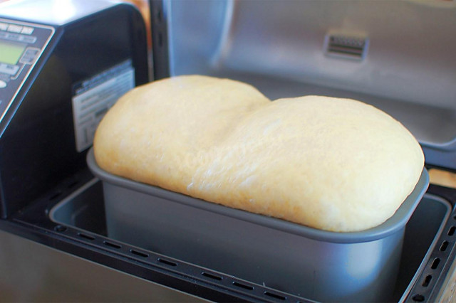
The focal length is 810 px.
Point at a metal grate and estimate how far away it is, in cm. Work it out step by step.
Position in the image: (345, 46)
Endpoints: (325, 44), (367, 48)
Size in the image = sqrt((367 - 325)^2 + (48 - 44)^2) = 42 px
Actual size: about 3.3 cm
Depth = focal length * actual size / size in the image = 810 * 3.3 / 42 = 63.6 cm
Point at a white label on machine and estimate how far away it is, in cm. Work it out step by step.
Position in the image: (98, 99)
Endpoints: (76, 149), (128, 60)
Size in the image = sqrt((128 - 76)^2 + (149 - 60)^2) = 103 px
Actual size: about 8.0 cm
Depth = focal length * actual size / size in the image = 810 * 8.0 / 103 = 62.9 cm
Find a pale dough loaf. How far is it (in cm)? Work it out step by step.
Position in the image: (262, 152)
Endpoints: (100, 124), (419, 175)
Size in the image = sqrt((419 - 100)^2 + (175 - 124)^2) = 323 px
Actual size: about 20.7 cm
Depth = focal length * actual size / size in the image = 810 * 20.7 / 323 = 51.9 cm
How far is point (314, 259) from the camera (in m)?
0.50
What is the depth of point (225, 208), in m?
0.51
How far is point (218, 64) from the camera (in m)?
0.69
